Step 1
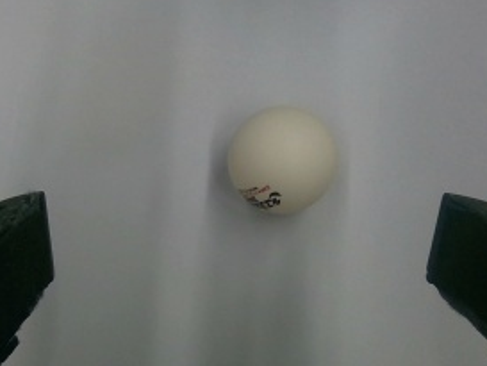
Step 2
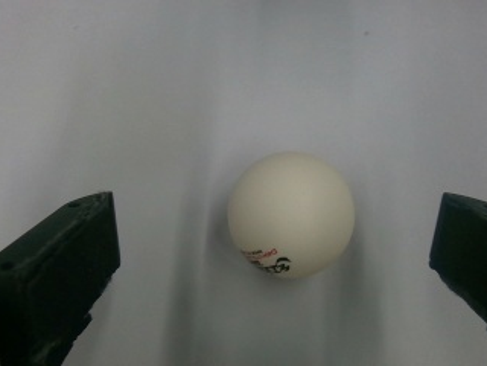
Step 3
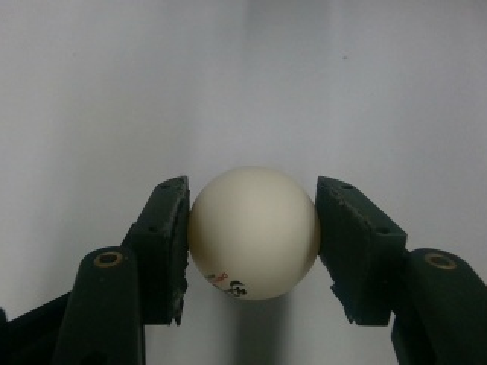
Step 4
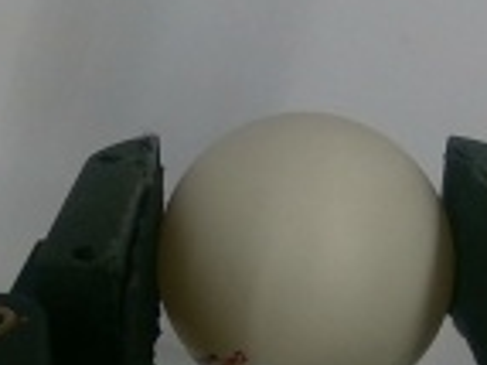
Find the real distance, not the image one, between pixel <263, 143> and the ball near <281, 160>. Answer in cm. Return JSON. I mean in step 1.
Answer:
{"result_cm": 0.8}
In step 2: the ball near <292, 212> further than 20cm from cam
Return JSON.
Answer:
{"result": false}
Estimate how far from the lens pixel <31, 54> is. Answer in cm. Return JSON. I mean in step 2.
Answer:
{"result_cm": 15.8}
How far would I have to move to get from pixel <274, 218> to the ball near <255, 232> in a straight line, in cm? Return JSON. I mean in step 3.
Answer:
{"result_cm": 0.6}
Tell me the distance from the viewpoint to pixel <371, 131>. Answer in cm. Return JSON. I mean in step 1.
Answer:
{"result_cm": 17.1}
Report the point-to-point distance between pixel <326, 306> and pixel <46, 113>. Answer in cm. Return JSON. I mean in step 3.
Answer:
{"result_cm": 15.7}
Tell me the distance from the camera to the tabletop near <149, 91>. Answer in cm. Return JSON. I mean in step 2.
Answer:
{"result_cm": 14.8}
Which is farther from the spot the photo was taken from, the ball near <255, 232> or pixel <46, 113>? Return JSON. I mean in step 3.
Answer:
{"result": "pixel <46, 113>"}
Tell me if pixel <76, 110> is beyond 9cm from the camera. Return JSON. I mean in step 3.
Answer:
{"result": true}
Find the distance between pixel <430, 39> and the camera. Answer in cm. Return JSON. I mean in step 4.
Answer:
{"result_cm": 26.5}
